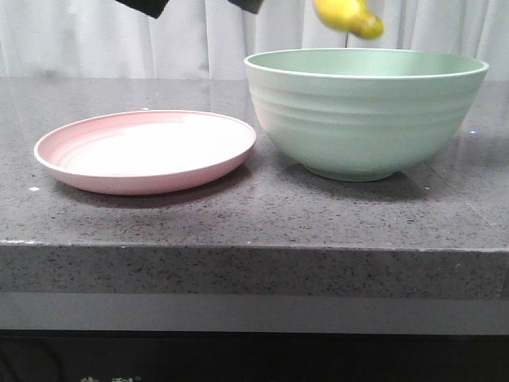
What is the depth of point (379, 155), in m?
0.286
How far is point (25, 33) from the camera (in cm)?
80.6
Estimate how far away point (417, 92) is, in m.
0.256
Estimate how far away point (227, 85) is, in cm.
84.0
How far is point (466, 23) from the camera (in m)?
0.817
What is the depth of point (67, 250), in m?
0.255
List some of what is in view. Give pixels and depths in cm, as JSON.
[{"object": "pink plate", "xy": [93, 153], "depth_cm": 40.0}]
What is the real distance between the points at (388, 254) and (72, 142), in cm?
32.0
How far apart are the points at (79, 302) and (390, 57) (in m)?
0.376
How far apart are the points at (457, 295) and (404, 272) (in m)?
0.041
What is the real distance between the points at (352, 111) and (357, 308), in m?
0.145
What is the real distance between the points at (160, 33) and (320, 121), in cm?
63.5
